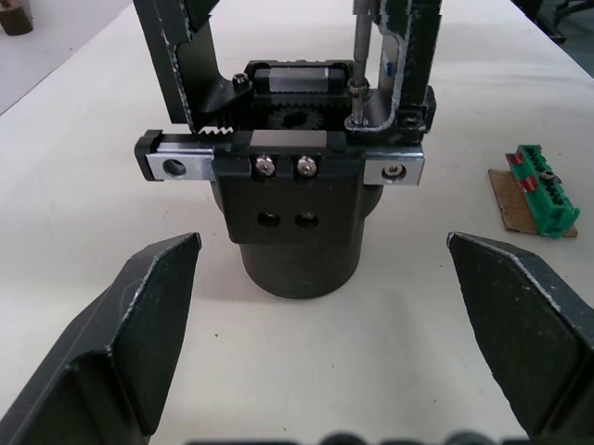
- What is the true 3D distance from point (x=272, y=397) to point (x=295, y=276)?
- 0.038m
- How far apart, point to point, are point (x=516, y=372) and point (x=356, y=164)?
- 0.054m
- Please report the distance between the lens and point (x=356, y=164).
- 0.083m
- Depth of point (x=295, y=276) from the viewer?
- 0.125m
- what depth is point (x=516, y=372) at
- 0.072m
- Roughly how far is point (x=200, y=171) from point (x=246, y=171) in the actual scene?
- 0.020m
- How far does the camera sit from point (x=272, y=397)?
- 0.113m
